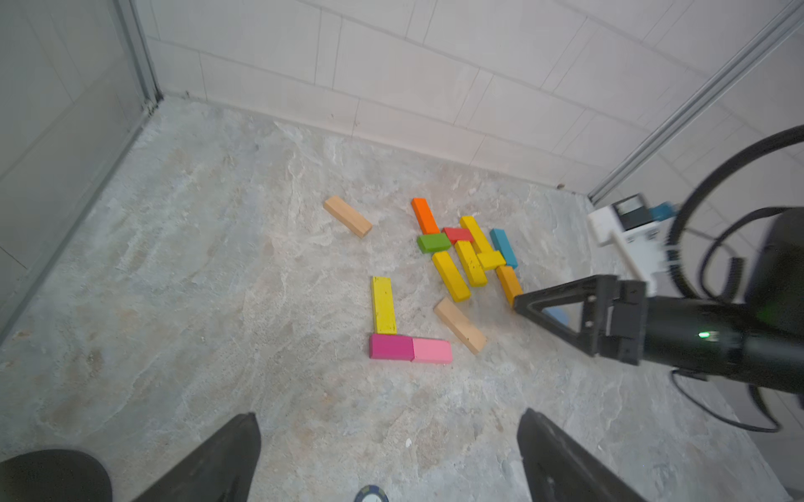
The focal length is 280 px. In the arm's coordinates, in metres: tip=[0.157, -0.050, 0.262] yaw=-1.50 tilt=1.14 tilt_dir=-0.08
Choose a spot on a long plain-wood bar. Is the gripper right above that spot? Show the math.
Long plain-wood bar: pixel (460, 325)
Going straight down, the gripper lands at: (313, 467)
Offset right in the picture ≈ 0.189 m
Offset up in the picture ≈ 0.167 m
Picture right, in the arm's axes = (cos(yaw), sin(yaw)) = (cos(-1.50), sin(-1.50)) = (0.071, -0.997)
Picture up, in the arm's axes = (-sin(yaw), cos(yaw)) = (0.997, 0.071)
Move = offset right × picture right + offset up × picture up = 0.189 × (0.071, -0.997) + 0.167 × (0.997, 0.071) = (0.180, -0.177) m
Target = tip + move = (0.157, -0.050) + (0.180, -0.177) = (0.337, -0.227) m
Distance to move = √(0.180² + (-0.177)²) = 0.252 m
Lined up (within 0.02 m)? 0.252 ≥ 0.02, so no
